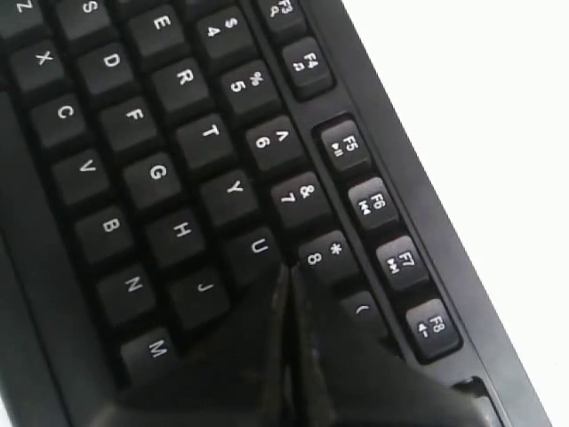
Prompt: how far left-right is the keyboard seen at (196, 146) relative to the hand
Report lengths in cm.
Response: left by 2.7 cm

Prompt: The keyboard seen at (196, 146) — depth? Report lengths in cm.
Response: 13.2 cm

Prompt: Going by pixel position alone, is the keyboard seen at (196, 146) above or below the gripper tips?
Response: above

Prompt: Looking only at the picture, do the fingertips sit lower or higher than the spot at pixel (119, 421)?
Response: higher

